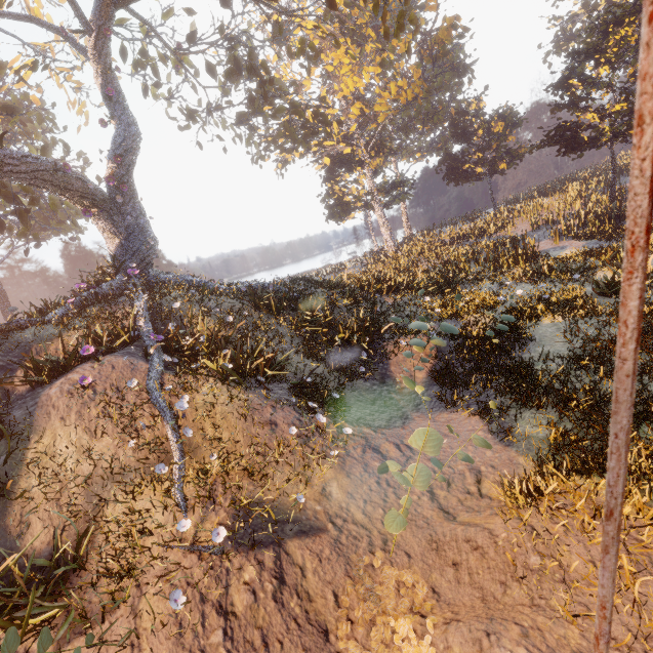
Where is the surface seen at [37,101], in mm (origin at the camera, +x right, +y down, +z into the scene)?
(-15638, -12138, 17682)

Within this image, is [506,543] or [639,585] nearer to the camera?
[639,585]

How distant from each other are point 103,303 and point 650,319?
16718 millimetres

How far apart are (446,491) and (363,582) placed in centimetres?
244

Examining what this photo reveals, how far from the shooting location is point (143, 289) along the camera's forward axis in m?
12.1

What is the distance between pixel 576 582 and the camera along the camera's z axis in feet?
12.7

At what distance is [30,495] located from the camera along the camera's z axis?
649cm

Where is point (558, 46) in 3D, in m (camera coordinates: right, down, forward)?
(31.85, -38.50, 45.13)

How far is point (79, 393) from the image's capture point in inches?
286

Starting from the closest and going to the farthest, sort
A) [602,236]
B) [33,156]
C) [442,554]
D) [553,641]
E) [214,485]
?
1. [553,641]
2. [442,554]
3. [214,485]
4. [33,156]
5. [602,236]

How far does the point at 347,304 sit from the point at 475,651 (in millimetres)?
10515

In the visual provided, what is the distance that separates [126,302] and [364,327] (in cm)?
859

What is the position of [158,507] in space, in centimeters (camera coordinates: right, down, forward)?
(-289, 311, 562)

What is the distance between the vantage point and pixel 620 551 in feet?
13.9

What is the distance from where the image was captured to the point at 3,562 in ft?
19.3

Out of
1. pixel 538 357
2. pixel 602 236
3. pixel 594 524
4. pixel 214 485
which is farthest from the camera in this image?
pixel 602 236

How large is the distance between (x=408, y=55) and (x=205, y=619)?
18.5m

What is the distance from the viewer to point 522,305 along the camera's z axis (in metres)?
12.0

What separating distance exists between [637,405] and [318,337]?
8.68 meters

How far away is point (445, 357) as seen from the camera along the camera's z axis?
11010 millimetres

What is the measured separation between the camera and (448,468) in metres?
6.99

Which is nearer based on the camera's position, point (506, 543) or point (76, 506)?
point (506, 543)

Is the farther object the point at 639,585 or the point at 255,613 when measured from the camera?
the point at 255,613
